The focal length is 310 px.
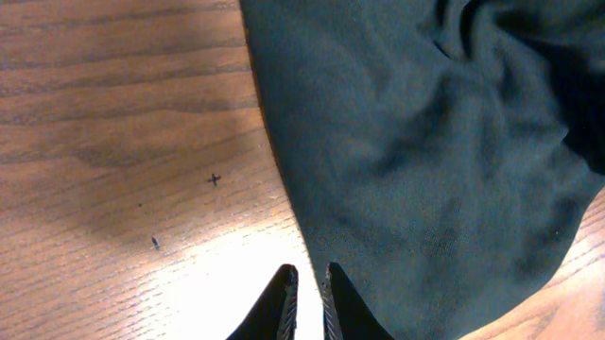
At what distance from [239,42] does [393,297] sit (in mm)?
160

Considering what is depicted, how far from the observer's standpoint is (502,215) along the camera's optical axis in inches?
7.80

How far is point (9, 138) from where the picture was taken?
0.121 metres

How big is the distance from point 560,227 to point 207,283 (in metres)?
0.236

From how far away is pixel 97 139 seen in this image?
130 millimetres

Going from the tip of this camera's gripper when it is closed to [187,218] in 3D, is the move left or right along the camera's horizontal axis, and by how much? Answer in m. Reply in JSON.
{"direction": "left", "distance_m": 0.054}

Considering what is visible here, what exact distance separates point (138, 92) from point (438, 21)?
16.6cm

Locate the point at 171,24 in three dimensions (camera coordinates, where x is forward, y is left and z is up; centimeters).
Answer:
(13.9, 6.1, 6.7)

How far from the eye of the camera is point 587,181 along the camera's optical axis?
0.719ft

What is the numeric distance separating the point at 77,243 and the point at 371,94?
0.511 ft

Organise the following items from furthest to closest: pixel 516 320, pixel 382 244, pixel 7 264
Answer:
pixel 516 320 > pixel 382 244 > pixel 7 264

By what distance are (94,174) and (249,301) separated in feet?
0.300

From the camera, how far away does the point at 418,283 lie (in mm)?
179

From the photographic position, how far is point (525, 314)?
20.7 centimetres

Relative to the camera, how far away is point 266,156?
0.153 metres

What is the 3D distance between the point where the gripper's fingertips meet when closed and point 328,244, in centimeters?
6.9

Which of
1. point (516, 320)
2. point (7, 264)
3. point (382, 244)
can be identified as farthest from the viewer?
point (516, 320)

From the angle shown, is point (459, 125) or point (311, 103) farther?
point (459, 125)

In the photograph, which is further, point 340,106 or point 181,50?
point 340,106

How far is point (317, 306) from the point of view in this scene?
0.161 metres

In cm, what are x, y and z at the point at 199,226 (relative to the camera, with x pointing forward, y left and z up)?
(14.3, 4.9, -2.6)

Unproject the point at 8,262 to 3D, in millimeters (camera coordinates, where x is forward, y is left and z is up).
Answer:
(122, 119, -37)

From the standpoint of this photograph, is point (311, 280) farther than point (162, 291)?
Yes

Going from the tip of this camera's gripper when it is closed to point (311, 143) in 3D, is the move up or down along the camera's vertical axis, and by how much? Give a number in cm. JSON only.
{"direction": "up", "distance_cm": 4.8}

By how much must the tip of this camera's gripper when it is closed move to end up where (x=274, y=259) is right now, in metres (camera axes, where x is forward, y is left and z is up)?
(0.059, 0.015, -0.011)

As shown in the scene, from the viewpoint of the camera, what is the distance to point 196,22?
0.466 feet
